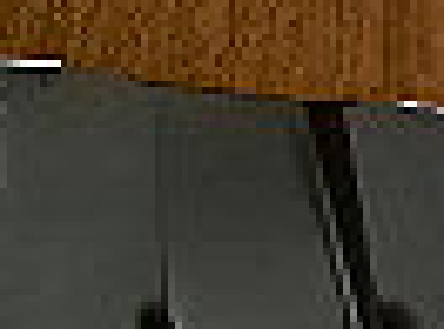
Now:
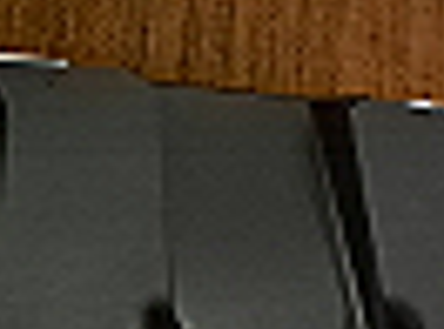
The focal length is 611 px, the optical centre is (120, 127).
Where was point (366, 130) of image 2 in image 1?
[360, 131]
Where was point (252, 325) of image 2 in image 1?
[245, 328]
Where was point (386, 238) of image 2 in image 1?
[373, 239]
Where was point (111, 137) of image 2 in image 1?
[105, 139]
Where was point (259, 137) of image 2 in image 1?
[248, 139]
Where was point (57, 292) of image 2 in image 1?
[53, 298]
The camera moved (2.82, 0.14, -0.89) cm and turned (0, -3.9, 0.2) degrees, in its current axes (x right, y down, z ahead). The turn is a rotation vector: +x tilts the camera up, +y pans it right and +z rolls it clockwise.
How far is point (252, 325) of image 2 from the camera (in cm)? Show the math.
Match in image 1: (245, 328)
Lens distortion: small
With the camera's turn undone = (245, 328) rotated by (0, 3.9, -0.2) degrees = (290, 331)
Parallax in x = 290 - 252 = 38 px
Pixels from centre = 290 - 120 = 170 px
Depth = (focal length * move right - pixels from centre * move ahead) / parallax = (611 * 2.82 - 170 * (-0.89)) / 38 = (1723.02 - (-151.3)) / 38 = 1874.32 / 38 = 49.3 cm
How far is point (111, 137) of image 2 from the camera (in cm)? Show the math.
Match in image 1: (105, 139)
Lens distortion: small
With the camera's turn undone = (105, 139) rotated by (0, 3.9, -0.2) degrees = (147, 139)
Parallax in x = 147 - 111 = 36 px
Pixels from centre = 147 - 120 = 27 px
Depth = (focal length * move right - pixels from centre * move ahead) / parallax = (611 * 2.82 - 27 * (-0.89)) / 36 = (1723.02 - (-24.03)) / 36 = 1747.05 / 36 = 48.5 cm
